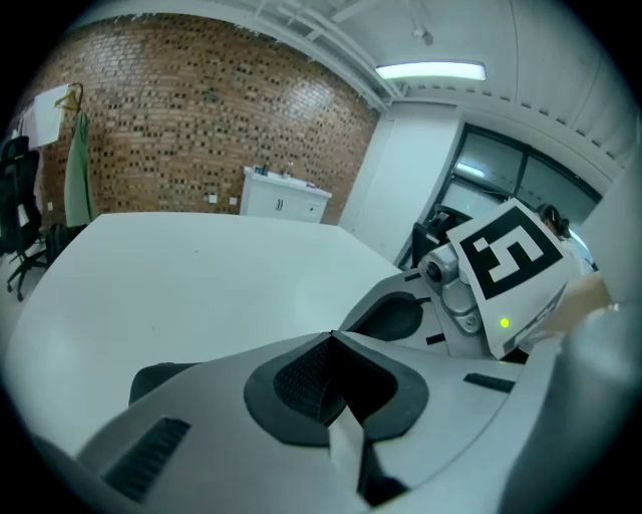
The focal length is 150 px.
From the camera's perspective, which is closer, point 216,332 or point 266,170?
point 216,332

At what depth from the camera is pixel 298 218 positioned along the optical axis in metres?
1.76

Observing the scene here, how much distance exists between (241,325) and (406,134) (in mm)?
2694

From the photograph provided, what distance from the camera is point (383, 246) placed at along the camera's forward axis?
7.186ft

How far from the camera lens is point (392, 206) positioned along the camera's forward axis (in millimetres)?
2026

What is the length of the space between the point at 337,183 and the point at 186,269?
2468 millimetres

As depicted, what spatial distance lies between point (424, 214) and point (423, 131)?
1174 mm

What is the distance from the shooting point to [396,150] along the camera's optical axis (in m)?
1.85

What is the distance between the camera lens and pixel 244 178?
4.983ft

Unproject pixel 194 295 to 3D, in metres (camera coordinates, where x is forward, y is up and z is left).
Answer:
(0.152, -0.048, 0.167)

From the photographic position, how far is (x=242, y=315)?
163 millimetres

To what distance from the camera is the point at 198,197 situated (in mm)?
1315

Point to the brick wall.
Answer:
(201, 141)

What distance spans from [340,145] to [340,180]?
54.0cm

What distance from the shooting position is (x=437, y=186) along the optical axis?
1.63 metres

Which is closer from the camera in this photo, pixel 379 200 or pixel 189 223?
pixel 189 223

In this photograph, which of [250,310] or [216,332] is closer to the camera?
[216,332]

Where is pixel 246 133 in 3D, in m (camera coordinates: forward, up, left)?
(1.244, 1.321, 0.869)
